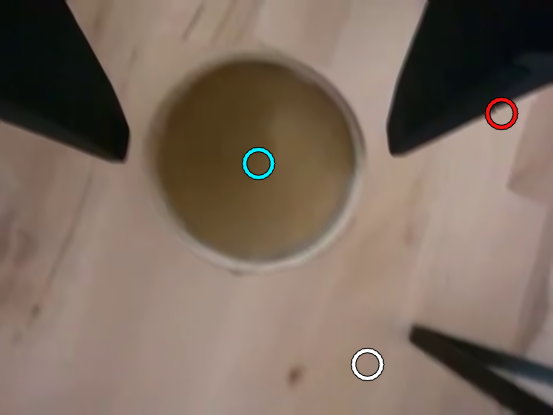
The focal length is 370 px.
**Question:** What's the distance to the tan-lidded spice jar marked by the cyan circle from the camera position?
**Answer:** Depth: 8.2 inches.

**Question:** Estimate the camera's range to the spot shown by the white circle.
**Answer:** I'd estimate 8.5 inches.

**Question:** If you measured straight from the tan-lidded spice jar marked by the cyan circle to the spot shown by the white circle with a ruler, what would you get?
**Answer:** ~5.2 inches

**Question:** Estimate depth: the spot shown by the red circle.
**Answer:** Close to 8.8 inches.

